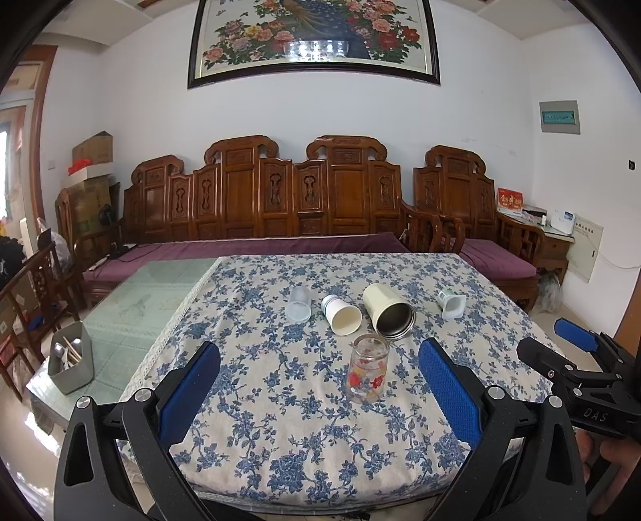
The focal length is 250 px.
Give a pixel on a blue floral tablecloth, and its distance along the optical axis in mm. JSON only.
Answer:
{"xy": [281, 442], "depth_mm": 290}

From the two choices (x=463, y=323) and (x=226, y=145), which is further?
(x=226, y=145)

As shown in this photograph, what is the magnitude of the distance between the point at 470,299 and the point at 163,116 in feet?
7.131

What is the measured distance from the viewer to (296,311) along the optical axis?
547 millimetres

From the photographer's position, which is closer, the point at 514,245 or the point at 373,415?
the point at 373,415

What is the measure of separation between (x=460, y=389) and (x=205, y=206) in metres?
1.741

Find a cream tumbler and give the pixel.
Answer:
(388, 311)

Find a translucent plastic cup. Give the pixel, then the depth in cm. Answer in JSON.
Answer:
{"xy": [299, 305], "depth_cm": 54.2}

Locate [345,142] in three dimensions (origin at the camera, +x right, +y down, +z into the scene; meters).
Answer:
(0.161, -0.832, 1.423)

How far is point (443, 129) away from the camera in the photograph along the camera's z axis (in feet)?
4.541

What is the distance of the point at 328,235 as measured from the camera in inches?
61.31

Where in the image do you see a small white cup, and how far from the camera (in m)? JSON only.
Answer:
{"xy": [452, 302], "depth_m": 0.546}

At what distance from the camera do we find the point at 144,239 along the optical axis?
5.047ft

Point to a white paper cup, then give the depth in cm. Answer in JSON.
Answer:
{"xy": [341, 314], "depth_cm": 50.2}

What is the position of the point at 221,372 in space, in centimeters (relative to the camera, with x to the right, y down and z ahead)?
(-18.4, 18.8, 40.9)

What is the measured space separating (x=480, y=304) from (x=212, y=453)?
0.726 m

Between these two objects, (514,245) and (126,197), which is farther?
(126,197)

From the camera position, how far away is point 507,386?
1.095 ft

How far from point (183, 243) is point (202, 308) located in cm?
109.9

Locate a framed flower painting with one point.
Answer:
[313, 35]

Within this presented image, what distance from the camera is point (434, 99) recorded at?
4.248 feet

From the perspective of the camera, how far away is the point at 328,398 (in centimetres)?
36.5

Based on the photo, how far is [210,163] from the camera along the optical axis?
1.455 metres
